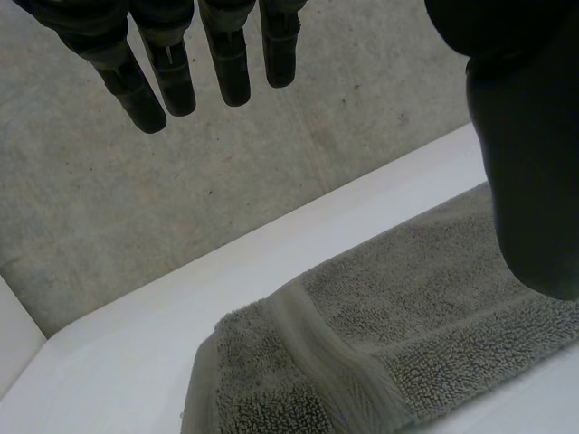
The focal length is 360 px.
Prompt: Please give distance of point x=384, y=24 from point x=281, y=107. Give it in cm. Roughly is fine.
Response: Roughly 26 cm in a straight line.

Prompt: Does the camera see point x=384, y=24 from a shorter distance than point x=14, y=372? Return a boolean.
Response: false

Prompt: Estimate the distance between the camera and point x=405, y=126. Give it in cm. Roughly is fine.
Response: Close to 74 cm.

Prompt: Give me the range from the camera to point x=281, y=107. Give it in cm. Roughly is fine.
Response: Estimated at 66 cm.

Prompt: Is the separation between point x=152, y=399 and the camera under 10 cm? Return a boolean.
Response: false

Prompt: Estimate the camera's range to point x=339, y=146. Give it in cm. Roughly is fine.
Response: Point x=339, y=146 sits about 70 cm away.

Prompt: Quick check: how far is point x=405, y=126 from point x=152, y=399 in cm? Roughly is fine.
Response: About 67 cm, straight-line.

Prompt: What's the distance to point x=329, y=30 from the camera position in cm? Roughly is fine.
Response: It's roughly 66 cm from the lens.

